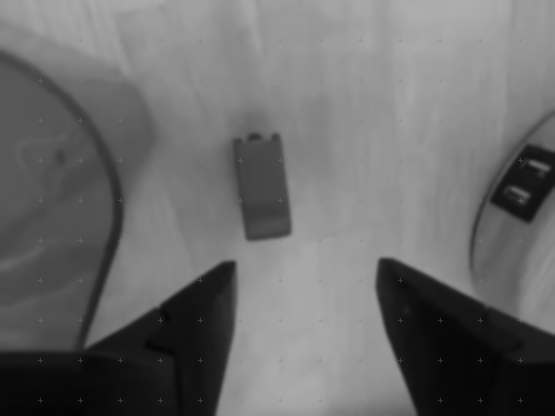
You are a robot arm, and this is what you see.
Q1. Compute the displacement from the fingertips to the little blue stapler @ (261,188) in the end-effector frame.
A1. Left 0.013 m; up 0.017 m; forward 0.030 m

